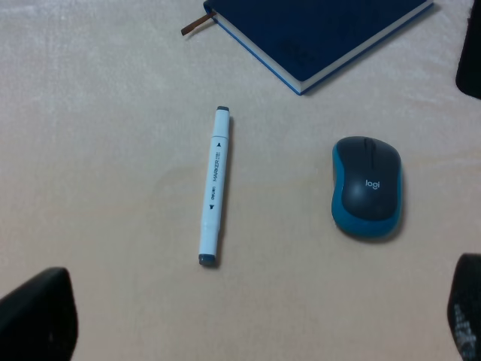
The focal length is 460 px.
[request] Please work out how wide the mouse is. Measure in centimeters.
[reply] 5.3cm.
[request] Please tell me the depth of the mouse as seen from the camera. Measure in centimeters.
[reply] 35.2cm.
